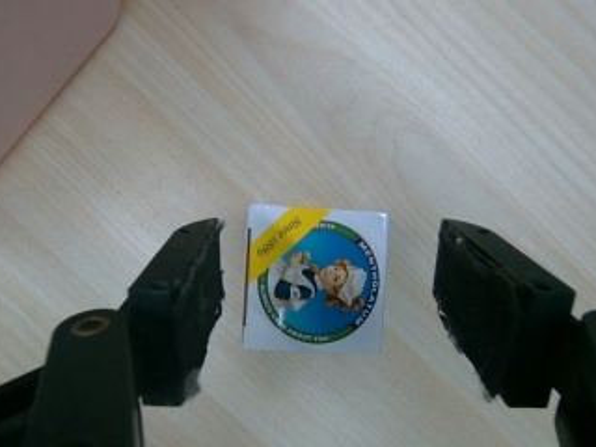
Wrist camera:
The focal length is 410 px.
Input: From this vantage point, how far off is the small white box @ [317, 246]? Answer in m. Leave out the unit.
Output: 0.126
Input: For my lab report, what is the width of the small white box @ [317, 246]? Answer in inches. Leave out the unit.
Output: 1.7
